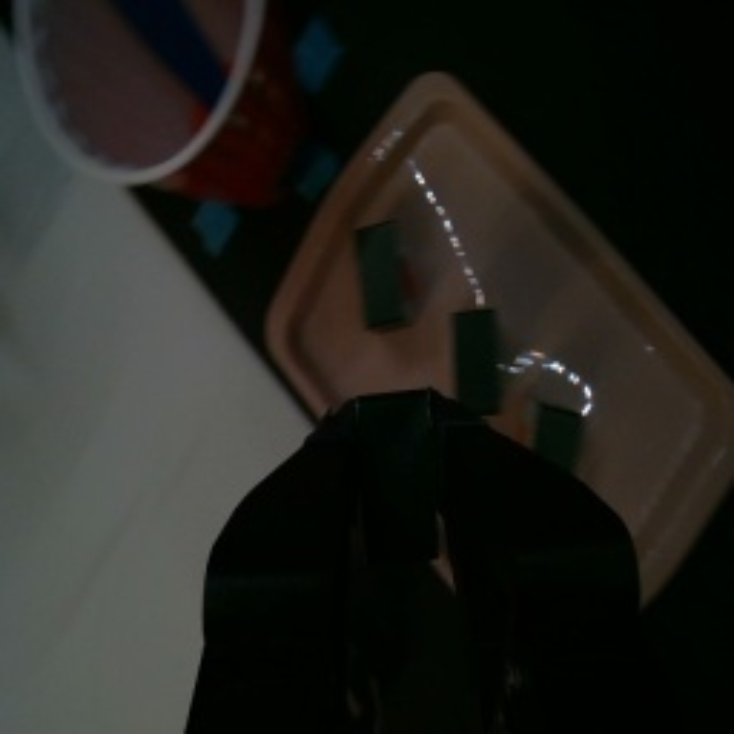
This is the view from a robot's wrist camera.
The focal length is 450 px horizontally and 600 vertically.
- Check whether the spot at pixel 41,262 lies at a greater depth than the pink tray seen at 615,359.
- yes
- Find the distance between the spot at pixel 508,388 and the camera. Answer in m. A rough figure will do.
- I'd estimate 0.23m.
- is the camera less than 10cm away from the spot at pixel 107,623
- no
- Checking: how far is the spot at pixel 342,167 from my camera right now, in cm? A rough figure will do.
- 25cm from the camera.
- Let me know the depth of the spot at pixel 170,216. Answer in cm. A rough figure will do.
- The depth is 27cm.
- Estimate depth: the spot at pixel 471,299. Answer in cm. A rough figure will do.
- Roughly 24cm from the viewpoint.
